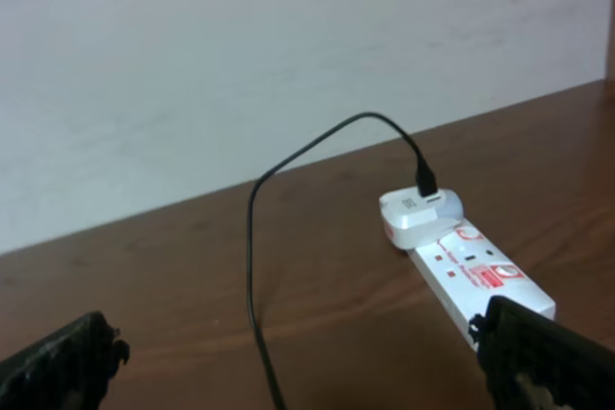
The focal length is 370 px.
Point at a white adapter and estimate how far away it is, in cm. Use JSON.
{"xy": [421, 218], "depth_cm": 32.5}
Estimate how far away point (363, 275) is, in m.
0.361
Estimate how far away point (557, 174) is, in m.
0.414
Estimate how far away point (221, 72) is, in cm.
54.3
